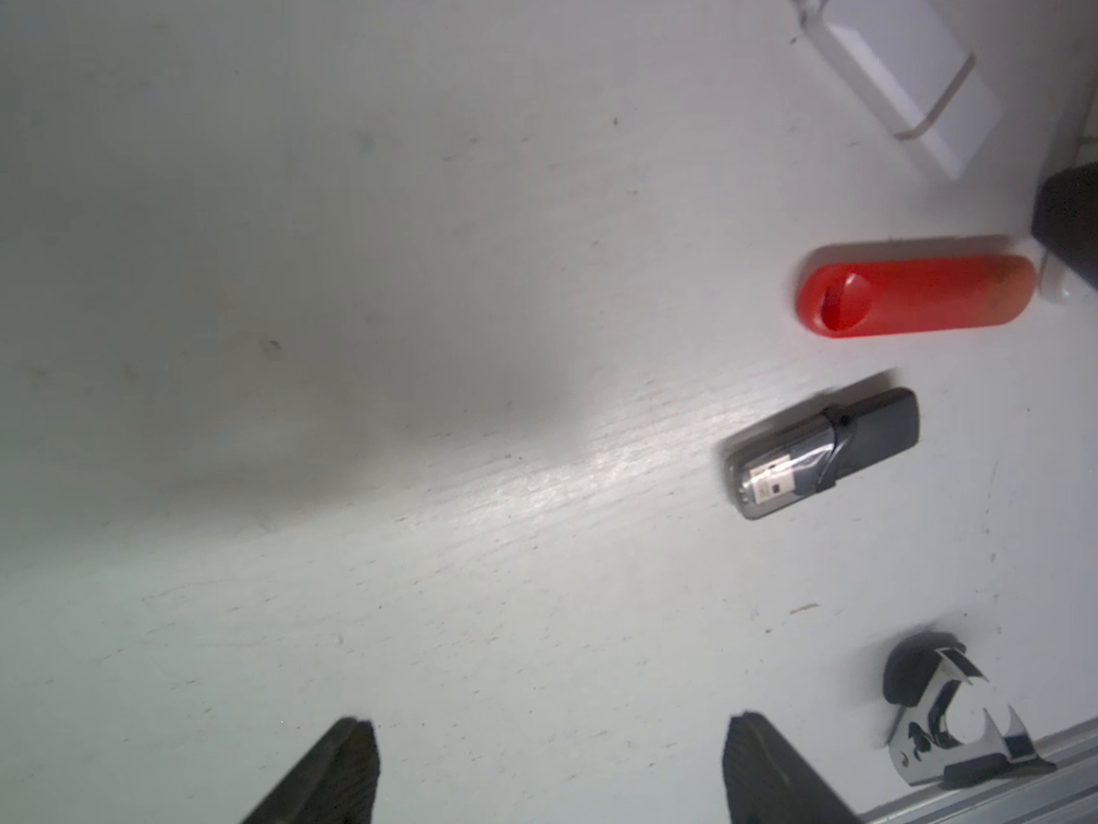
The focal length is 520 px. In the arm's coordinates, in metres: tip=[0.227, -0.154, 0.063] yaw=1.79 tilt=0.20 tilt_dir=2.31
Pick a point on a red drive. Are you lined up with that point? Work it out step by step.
Red drive: pixel (859, 299)
Where the gripper would land: (524, 562)
Gap right in the image ≈ 0.083 m
Gap up in the image ≈ 0.066 m
Image right, in the arm's axes = (cos(yaw), sin(yaw)) = (cos(1.79), sin(1.79)) = (-0.217, 0.976)
Image up, in the arm's axes = (-sin(yaw), cos(yaw)) = (-0.976, -0.217)
Move = gap right × image right + gap up × image up = 0.083 × (-0.217, 0.976) + 0.066 × (-0.976, -0.217) = (-0.082, 0.067) m
Goal = tip + move = (0.227, -0.154) + (-0.082, 0.067) = (0.145, -0.087) m
Length of the move = √((-0.082)² + 0.067²) = 0.106 m
Lined up (within 0.02 m)? 0.106 ≥ 0.02, so no
